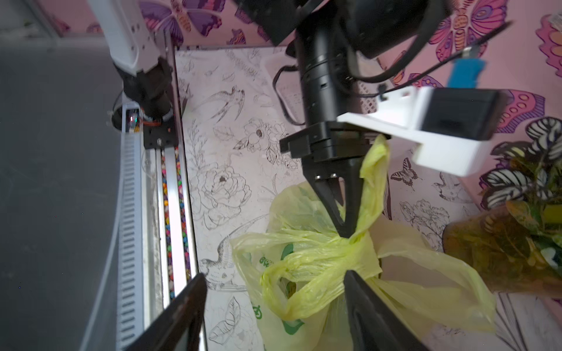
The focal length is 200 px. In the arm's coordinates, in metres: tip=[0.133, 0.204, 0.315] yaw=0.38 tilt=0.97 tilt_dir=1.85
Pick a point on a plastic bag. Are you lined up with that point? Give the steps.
Plastic bag: at (293, 262)
Spot straight below the gripper: (250, 285)
Error right in the image ~ 0.030 m
Error up in the image ~ 0.017 m
Image right, in the arm's axes = (cos(yaw), sin(yaw)) = (cos(0.38), sin(0.38)) = (0.929, 0.371)
Image up, in the arm's axes = (-sin(yaw), cos(yaw)) = (-0.371, 0.929)
Move = error right * image right + error up * image up = 0.030 * (0.929, 0.371) + 0.017 * (-0.371, 0.929) = (0.022, 0.027) m
Target = tip + move = (0.133, 0.204) + (0.022, 0.027) = (0.155, 0.231) m
Length of the move = sqrt(0.022**2 + 0.027**2) = 0.035 m
Lined up (within 0.02 m)? 0.035 >= 0.02, so no
